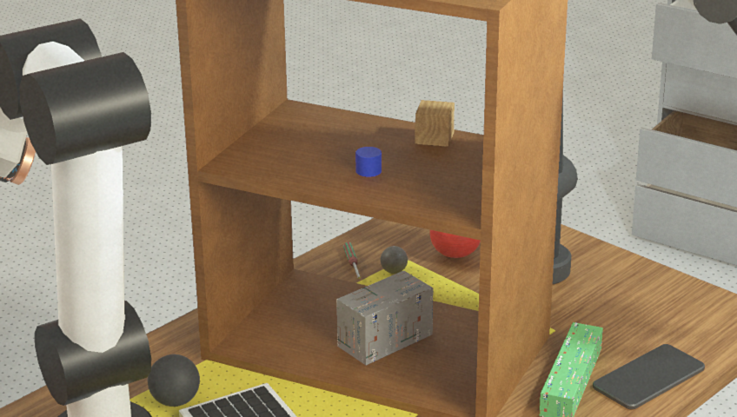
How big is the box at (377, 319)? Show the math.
Actual size ≈ 14.5 cm
Endpoints: (337, 337), (432, 297)
Apparent size = √((432 − 337)² + (337 − 297)²) = 103 px
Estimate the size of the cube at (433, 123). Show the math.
Actual size ≈ 6.0 cm
Endpoints: (432, 144), (436, 101)
Apparent size = √((436 − 432)² + (144 − 101)²) = 43 px
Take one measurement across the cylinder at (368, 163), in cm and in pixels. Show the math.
Actual size ≈ 3.9 cm
Endpoints: (368, 147), (368, 176)
Apparent size = 176 − 147 = 29 px
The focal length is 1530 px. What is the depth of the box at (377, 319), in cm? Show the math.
Depth = focal length × actual size / apparent size = 1530 × 14.5 / 103 = 215.4 cm
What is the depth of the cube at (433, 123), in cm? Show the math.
Depth = focal length × actual size / apparent size = 1530 × 6.0 / 43 = 213.5 cm
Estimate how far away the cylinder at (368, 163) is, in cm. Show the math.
Depth = focal length × actual size / apparent size = 1530 × 3.9 / 29 = 205.8 cm
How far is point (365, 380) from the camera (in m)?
2.087
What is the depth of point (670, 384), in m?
2.086
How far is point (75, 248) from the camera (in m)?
1.766
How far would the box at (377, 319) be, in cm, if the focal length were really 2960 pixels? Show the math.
Depth = focal length × actual size / apparent size = 2960 × 14.5 / 103 = 416.7 cm
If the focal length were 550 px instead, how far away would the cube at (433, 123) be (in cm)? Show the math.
Depth = focal length × actual size / apparent size = 550 × 6.0 / 43 = 76.7 cm
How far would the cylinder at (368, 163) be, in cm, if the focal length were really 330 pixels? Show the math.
Depth = focal length × actual size / apparent size = 330 × 3.9 / 29 = 44.4 cm
